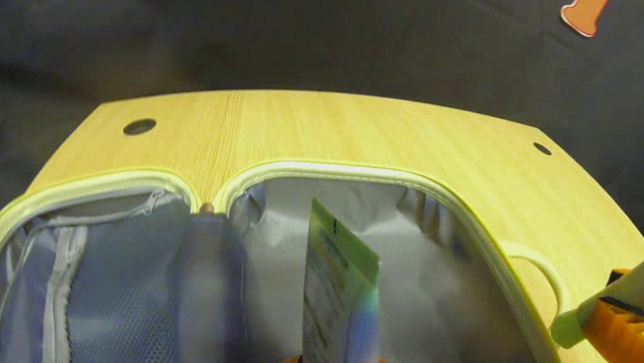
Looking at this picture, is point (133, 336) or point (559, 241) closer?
point (133, 336)

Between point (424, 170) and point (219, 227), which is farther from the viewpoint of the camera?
point (424, 170)

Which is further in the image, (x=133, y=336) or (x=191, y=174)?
(x=191, y=174)

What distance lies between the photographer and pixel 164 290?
0.589ft

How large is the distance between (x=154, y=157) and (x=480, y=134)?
2.065 ft

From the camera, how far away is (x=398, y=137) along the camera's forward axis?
1.705 ft

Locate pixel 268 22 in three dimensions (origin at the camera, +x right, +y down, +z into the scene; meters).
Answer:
(-0.097, -0.328, 0.471)

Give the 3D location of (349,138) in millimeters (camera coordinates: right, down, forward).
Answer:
(44, -81, 492)

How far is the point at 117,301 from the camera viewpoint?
6.66 inches

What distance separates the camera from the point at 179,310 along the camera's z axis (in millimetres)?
152

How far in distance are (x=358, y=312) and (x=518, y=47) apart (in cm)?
74.8

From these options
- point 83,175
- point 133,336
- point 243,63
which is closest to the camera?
point 133,336

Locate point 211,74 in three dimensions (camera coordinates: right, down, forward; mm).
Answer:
(-216, -248, 545)

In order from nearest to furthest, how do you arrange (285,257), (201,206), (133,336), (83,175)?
(133,336) → (201,206) → (285,257) → (83,175)

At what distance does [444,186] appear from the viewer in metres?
0.282

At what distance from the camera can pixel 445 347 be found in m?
0.198

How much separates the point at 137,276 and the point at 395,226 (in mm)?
249

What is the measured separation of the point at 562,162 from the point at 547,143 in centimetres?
11.1

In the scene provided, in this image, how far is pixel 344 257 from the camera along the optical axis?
0.095 meters

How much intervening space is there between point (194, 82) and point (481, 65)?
0.610 m

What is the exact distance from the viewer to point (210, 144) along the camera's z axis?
0.433 m

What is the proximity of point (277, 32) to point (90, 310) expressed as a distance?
0.537 m

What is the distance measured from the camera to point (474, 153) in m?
0.522
